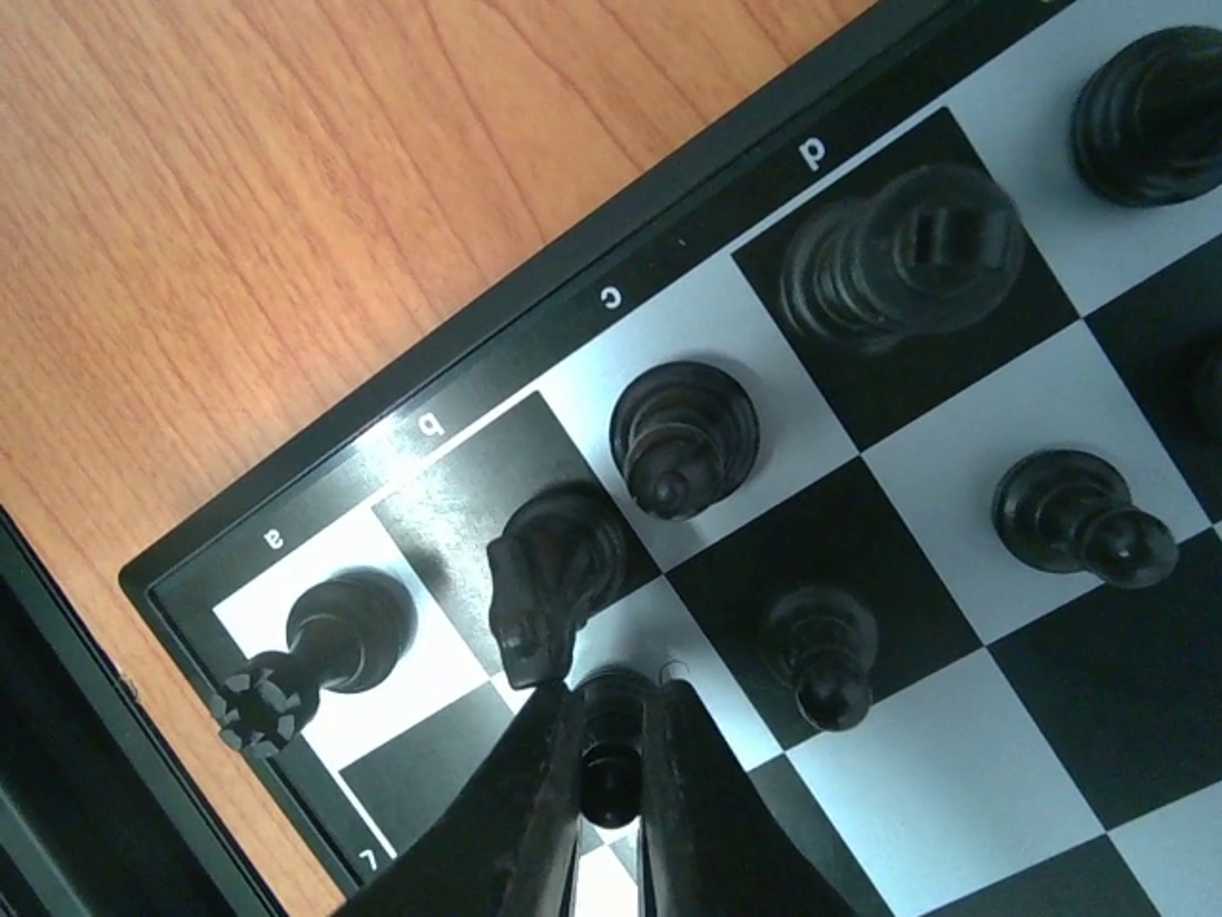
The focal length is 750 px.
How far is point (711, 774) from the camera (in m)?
0.07
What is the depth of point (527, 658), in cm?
7.9
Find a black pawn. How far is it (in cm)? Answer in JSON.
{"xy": [1066, 516], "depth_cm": 8.5}
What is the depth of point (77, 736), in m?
0.17
